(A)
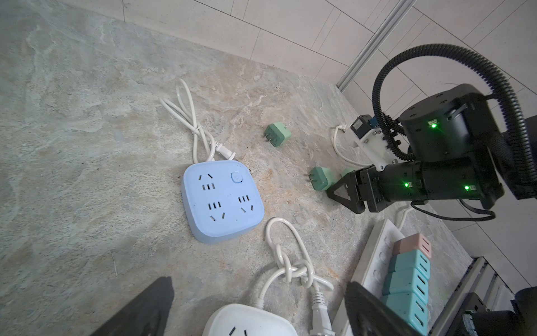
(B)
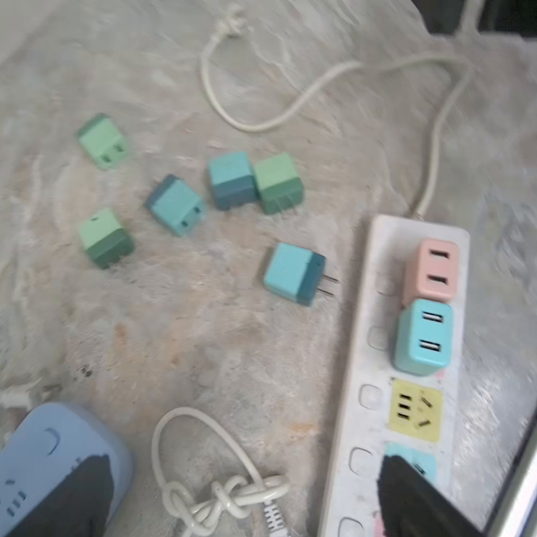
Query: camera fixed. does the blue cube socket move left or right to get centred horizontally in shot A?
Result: left
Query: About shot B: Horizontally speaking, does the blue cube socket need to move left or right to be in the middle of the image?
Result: right
